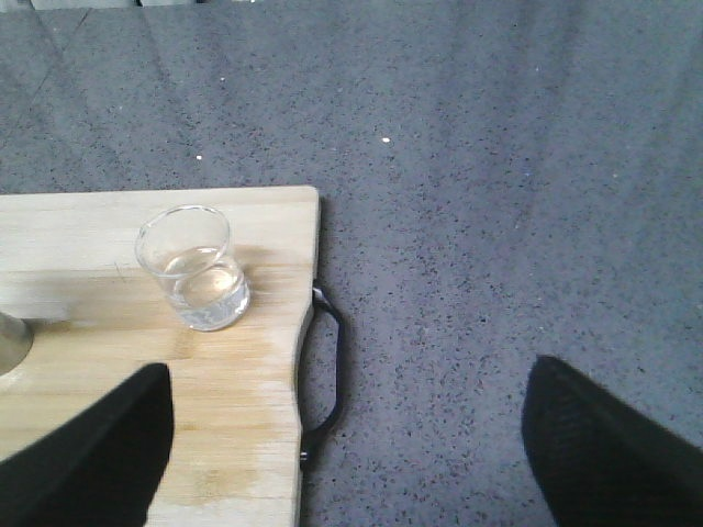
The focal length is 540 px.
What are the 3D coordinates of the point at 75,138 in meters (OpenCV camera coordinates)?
(-0.239, -0.097, 0.463)

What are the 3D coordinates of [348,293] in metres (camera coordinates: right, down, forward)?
(-0.004, 0.027, 0.345)

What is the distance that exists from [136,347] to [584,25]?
1.623 ft

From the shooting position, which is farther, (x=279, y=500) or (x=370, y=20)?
(x=370, y=20)

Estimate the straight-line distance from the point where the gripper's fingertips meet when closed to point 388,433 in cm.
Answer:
18.2

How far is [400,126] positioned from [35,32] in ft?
1.40

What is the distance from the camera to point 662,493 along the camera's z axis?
0.227 ft

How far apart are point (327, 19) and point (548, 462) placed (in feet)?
1.79

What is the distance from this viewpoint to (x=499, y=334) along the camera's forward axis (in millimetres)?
320

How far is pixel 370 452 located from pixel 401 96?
313mm

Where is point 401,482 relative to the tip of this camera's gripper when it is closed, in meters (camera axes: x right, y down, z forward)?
(0.022, 0.083, 0.153)

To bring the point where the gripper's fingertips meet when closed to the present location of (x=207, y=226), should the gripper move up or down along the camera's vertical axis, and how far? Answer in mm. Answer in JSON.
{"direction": "up", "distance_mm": 46}

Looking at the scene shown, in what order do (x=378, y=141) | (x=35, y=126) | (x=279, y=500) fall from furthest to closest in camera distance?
1. (x=35, y=126)
2. (x=378, y=141)
3. (x=279, y=500)

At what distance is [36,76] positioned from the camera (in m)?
0.53

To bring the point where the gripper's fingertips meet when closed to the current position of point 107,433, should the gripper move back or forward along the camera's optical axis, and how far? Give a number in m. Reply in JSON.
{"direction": "back", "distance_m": 0.033}

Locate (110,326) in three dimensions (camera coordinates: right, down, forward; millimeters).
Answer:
(-145, 44, 320)

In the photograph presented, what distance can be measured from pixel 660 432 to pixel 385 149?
36.6 centimetres

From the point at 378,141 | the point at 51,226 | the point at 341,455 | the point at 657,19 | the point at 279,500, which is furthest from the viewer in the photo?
the point at 657,19

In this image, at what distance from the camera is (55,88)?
51.4 centimetres

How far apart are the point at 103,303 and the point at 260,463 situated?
5.74 inches

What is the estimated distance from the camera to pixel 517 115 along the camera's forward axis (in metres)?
0.45

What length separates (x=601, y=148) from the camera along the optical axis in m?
0.42

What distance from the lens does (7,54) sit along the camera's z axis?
1.833ft

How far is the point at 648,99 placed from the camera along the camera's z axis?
0.45 meters

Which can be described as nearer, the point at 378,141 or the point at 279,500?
the point at 279,500

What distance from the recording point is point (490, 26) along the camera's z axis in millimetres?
537

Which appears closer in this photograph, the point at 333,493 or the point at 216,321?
the point at 333,493
